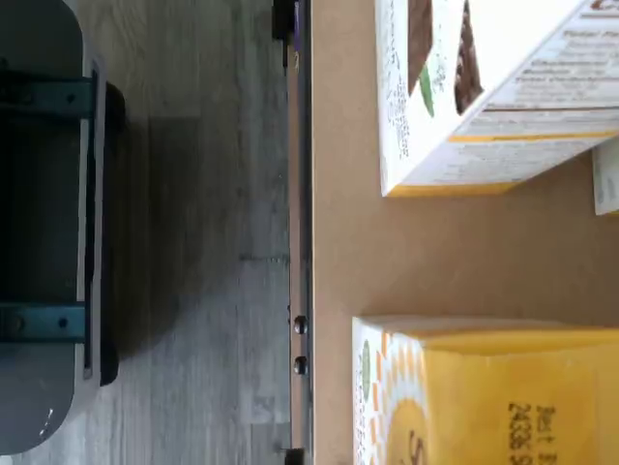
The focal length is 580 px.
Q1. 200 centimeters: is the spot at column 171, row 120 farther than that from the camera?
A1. No

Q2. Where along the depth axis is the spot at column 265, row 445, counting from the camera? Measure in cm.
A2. 94.1 centimeters

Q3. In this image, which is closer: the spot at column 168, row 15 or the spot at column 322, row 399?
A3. The spot at column 322, row 399

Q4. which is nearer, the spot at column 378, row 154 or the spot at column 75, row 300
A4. The spot at column 378, row 154

